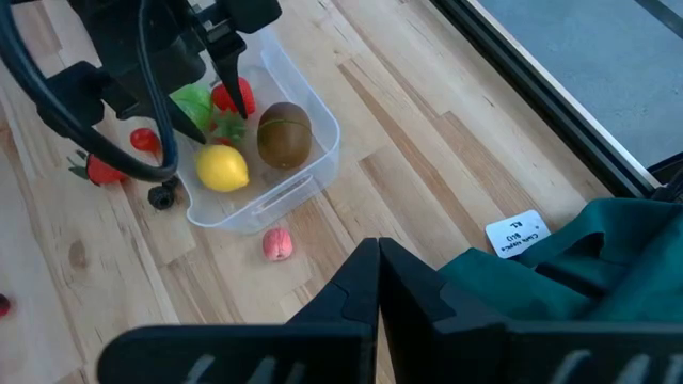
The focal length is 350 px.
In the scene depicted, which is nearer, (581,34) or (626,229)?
(626,229)

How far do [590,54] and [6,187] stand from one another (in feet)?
5.72

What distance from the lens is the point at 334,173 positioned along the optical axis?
352 mm

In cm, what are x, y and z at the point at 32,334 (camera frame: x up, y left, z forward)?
(-13.4, 29.8, 32.8)

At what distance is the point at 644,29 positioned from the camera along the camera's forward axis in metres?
1.38

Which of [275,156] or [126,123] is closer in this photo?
[275,156]

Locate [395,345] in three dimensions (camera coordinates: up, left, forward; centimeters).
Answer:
(-3.6, -1.2, 8.3)

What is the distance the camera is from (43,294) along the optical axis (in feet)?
1.12

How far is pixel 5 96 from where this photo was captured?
1.388 ft

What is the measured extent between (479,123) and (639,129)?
50.09 inches

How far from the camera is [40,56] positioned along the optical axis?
17.34 inches

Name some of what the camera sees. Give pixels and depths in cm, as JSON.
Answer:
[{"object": "pink fruit", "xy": [279, 244], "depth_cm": 32.7}]

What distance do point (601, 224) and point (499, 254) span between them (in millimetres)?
84

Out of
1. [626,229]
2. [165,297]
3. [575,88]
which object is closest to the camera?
[626,229]

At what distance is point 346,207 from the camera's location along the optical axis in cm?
35.0

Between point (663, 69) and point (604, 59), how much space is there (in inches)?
8.44

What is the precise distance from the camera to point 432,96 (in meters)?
0.39

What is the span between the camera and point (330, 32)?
1.389 feet
